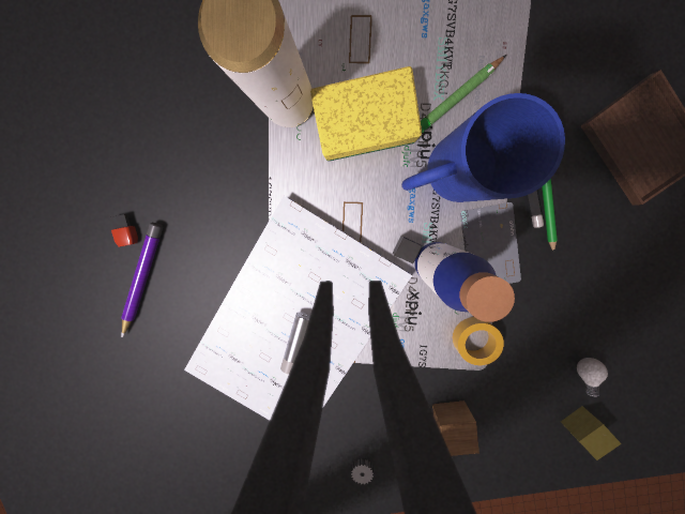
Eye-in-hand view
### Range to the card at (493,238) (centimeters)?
around 32.0 cm

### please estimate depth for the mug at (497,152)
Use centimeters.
around 29.6 cm

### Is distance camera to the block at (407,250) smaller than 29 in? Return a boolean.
true

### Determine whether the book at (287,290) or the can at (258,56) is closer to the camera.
the can

